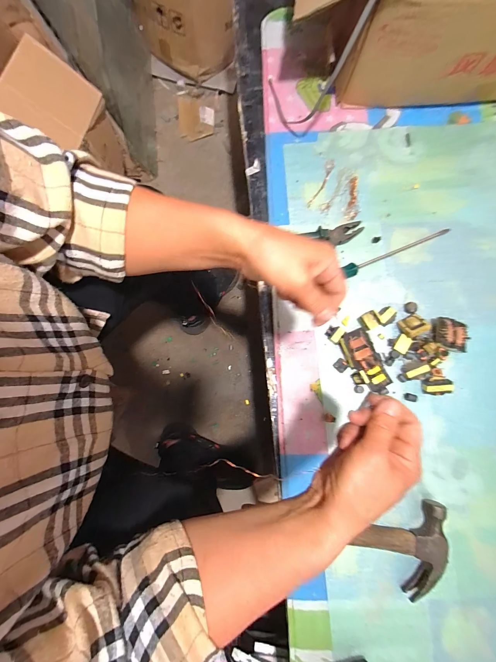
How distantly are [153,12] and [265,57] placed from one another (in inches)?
19.93

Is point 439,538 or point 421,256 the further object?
point 421,256

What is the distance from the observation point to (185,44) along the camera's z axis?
2.658 ft

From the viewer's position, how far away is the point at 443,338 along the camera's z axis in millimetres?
437

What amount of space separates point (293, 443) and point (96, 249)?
0.389 meters

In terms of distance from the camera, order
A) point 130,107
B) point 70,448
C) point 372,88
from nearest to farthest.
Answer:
point 70,448, point 372,88, point 130,107

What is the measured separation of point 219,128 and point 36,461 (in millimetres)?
1037

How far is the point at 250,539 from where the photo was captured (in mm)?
228

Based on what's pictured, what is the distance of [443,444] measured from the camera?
433 millimetres

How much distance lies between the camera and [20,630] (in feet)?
0.565

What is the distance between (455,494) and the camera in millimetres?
417

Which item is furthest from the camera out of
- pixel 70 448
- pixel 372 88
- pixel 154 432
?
pixel 154 432

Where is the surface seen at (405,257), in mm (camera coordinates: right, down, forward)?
(292, -136, 492)

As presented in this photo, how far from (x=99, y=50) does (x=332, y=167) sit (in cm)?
64.8

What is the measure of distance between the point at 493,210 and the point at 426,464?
1.611 feet

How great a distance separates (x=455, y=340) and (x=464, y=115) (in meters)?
0.472

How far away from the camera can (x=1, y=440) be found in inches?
7.39

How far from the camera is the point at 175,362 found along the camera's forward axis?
755 millimetres

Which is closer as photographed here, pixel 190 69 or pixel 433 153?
pixel 433 153

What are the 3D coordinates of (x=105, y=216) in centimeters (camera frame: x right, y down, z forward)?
(-13.1, -10.5, 24.5)

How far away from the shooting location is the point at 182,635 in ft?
0.629

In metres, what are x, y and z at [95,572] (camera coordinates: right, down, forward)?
(-0.124, 0.197, 0.216)
